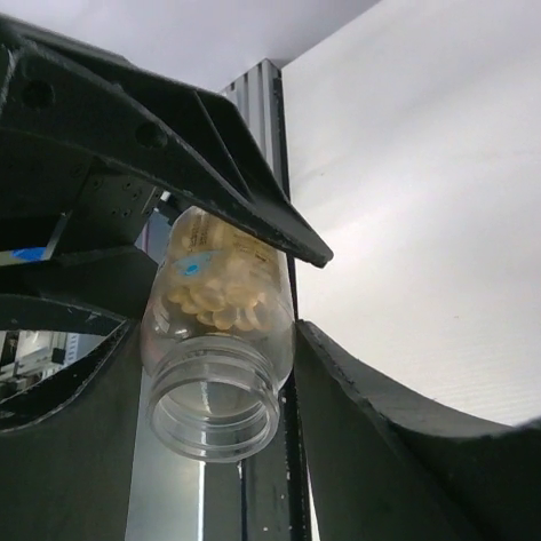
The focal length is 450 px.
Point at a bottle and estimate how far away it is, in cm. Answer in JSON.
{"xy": [217, 332], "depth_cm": 12.3}
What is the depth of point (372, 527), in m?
0.073
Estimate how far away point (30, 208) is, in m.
0.162
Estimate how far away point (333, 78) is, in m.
0.611
